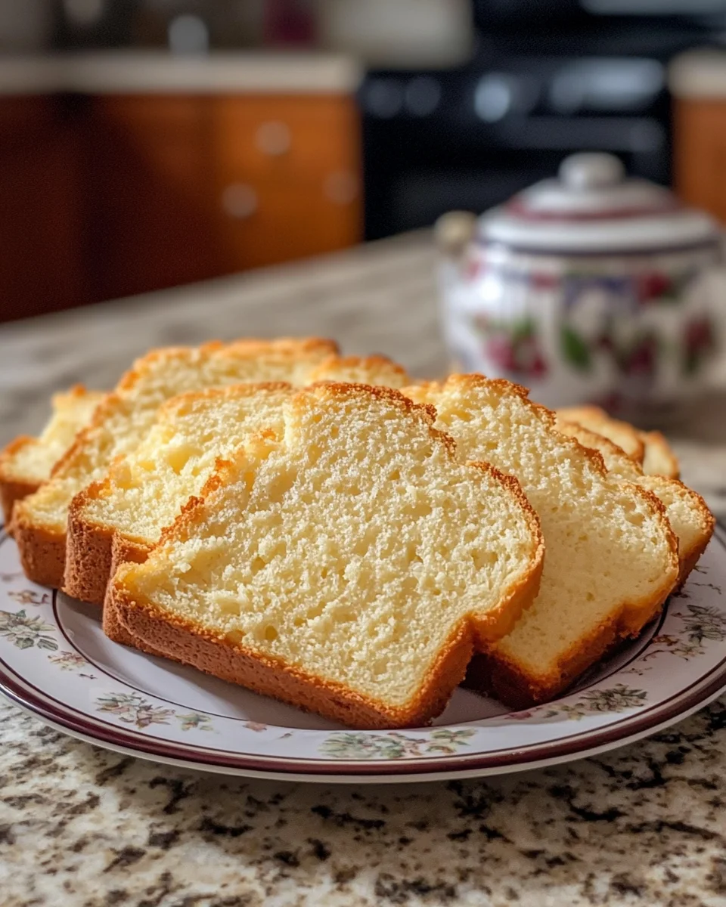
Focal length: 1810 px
- Depth check: which is nearer the camera, the cookie jar lid or the slice of bread @ (341, 561)? Reply in plain English.
- The slice of bread is the nearer one.
- Can you estimate how long the cookie jar lid is? Round it. Reply in plain English.
- around 0.10 meters
- Does the slice of bread @ (341, 561) fit in 0.054 meters of space side to side?
- Nope.
- Estimate the true distance between the cookie jar lid @ (596, 213) and the slice of bread @ (341, 561). Round it. Reply in plain English.
- roughly 0.33 meters
